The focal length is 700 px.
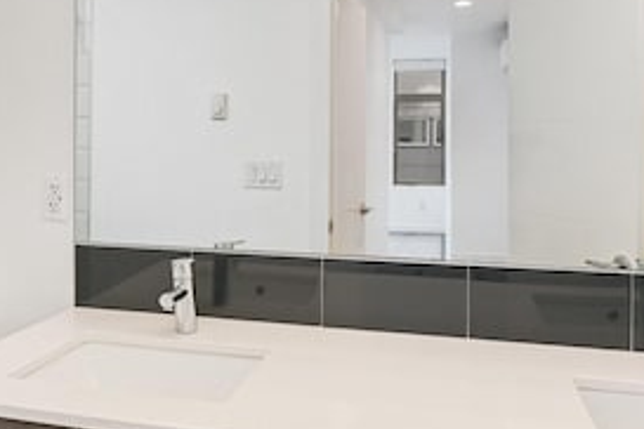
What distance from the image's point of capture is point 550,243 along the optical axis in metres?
1.54

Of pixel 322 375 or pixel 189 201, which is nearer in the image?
pixel 322 375

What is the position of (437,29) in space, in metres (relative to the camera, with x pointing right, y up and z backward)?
(0.25, 0.42, -1.55)

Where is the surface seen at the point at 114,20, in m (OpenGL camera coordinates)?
(-0.52, 0.49, -1.65)

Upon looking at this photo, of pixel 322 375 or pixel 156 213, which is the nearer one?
pixel 322 375

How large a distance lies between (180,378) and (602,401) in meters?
0.80

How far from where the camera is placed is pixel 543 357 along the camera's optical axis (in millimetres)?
1463

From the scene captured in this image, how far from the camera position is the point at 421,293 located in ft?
5.20

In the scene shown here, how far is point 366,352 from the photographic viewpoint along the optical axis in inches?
57.7

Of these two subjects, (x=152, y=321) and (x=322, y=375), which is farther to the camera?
(x=152, y=321)

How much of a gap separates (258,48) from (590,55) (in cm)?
73

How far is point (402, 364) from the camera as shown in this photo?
1.39 m

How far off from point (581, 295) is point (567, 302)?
0.03 meters

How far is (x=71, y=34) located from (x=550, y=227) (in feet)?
3.93

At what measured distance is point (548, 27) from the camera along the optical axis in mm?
1494

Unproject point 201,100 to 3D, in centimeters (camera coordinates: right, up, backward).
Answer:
(-30, 29, -167)

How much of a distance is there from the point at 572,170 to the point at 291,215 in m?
0.62

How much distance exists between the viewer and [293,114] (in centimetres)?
164

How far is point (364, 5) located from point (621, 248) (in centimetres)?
75

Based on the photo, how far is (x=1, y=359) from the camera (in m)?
1.35

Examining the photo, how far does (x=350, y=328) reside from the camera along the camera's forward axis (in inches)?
64.0
